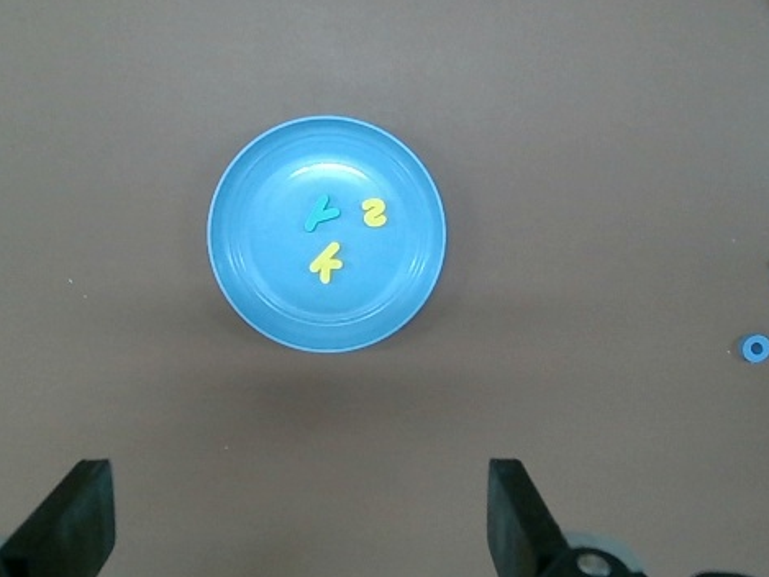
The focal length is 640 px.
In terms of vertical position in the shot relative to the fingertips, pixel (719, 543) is further down.
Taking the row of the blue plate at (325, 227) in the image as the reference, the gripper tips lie below it.
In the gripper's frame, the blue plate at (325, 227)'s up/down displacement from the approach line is 34 mm up.
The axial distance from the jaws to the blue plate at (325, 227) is 381 mm.
